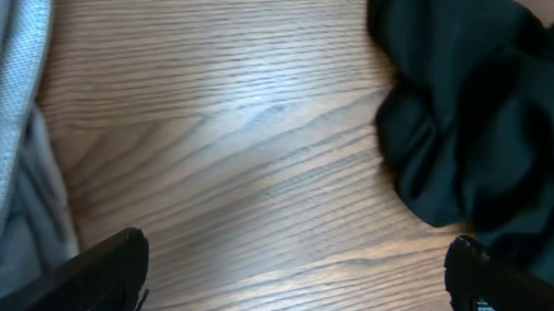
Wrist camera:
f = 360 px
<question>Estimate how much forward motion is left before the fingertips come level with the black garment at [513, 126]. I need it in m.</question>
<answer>~0.123 meters</answer>
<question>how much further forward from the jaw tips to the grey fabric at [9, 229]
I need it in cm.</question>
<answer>~5.5 centimeters</answer>
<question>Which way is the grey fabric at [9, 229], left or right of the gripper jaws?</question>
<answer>left</answer>
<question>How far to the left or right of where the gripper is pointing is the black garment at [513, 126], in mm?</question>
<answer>131 millimeters to the right</answer>
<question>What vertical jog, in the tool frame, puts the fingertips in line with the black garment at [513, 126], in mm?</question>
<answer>25 millimeters down</answer>
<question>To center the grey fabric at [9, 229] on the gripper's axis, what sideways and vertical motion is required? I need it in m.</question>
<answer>0.135 meters to the left, 0.046 meters down</answer>
